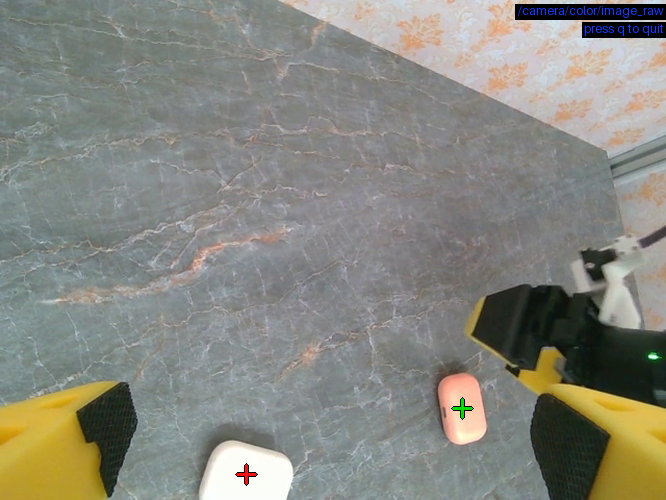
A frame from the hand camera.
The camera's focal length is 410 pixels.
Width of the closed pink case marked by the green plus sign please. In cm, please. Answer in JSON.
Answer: {"result_cm": 4.0}
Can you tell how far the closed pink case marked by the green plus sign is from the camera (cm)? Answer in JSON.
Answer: {"result_cm": 36.4}
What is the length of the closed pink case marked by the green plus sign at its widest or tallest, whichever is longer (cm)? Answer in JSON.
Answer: {"result_cm": 5.9}
